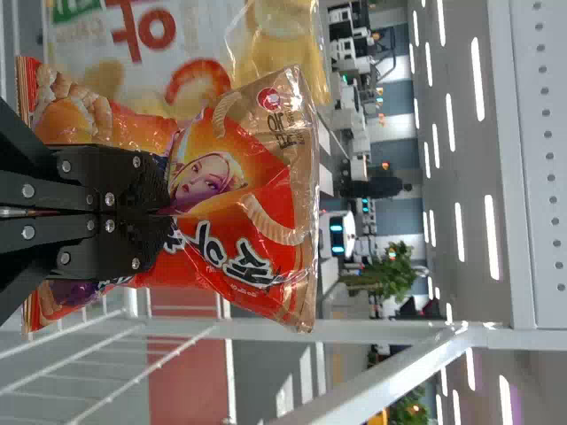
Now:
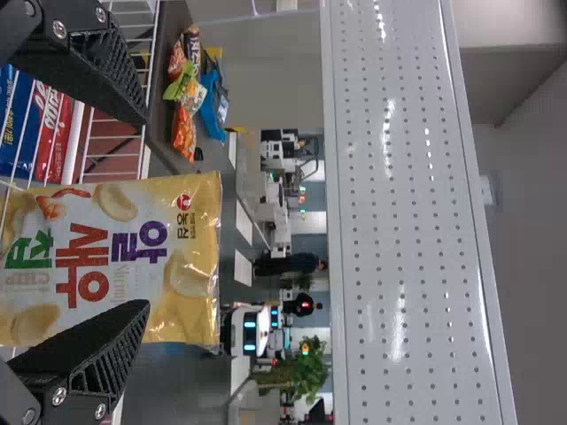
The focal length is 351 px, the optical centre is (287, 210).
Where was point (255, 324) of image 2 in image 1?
[341, 227]
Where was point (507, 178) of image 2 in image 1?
out of view
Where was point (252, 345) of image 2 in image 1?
[340, 247]
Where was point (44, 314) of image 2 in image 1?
[106, 76]
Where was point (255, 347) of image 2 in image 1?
[343, 249]
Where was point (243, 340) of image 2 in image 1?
[330, 242]
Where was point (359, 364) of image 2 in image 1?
[540, 121]
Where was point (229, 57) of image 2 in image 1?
out of view
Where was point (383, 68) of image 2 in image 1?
out of view
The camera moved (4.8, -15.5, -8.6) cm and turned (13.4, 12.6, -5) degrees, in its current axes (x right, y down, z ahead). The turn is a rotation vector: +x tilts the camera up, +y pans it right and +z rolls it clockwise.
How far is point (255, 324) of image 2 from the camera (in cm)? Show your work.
Match in image 1: (341, 227)
Lens distortion: small
Without the rotation = (341, 227) rotated by (-13.4, -12.6, 5) degrees = (258, 313)
Shift in y = 313 − 324 = -11 px
Pixels from centre = 313 − 210 = 103 px
Depth = (focal length × move down − pixels from centre × move ahead) / shift = (351 × (-15.5) − 103 × (-8.6)) / (-11) = (-5440.5 − (-885.8)) / (-11) = -4554.7 / (-11) = 414.1 cm
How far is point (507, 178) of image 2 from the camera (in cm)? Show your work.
Match in image 1: out of view, so can't triangulate
Depth by eye ≈ 232.9 cm
